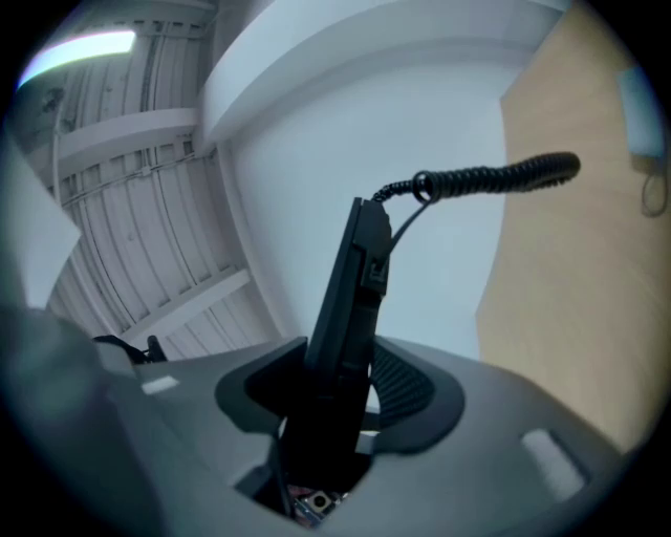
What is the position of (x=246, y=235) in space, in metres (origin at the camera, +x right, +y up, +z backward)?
(-0.805, 0.256, -1.283)

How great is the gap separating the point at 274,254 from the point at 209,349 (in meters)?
1.347

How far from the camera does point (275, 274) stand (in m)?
1.397

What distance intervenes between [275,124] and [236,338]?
6.972ft

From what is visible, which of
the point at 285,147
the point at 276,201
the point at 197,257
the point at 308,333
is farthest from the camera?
the point at 308,333

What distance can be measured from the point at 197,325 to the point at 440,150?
2228mm

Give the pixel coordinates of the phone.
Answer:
[350, 305]

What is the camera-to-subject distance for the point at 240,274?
138.0cm

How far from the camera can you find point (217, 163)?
1059 mm

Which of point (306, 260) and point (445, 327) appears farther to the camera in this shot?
point (306, 260)

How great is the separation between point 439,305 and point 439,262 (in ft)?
0.848

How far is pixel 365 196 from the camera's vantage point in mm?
701

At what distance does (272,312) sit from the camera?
1.621 m

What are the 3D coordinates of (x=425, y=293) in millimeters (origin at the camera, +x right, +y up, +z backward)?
(463, -153, -765)

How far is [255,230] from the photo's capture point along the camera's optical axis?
49.61 inches

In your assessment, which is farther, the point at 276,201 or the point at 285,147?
the point at 276,201

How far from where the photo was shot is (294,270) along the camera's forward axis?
122.3cm

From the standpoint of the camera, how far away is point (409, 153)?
519mm
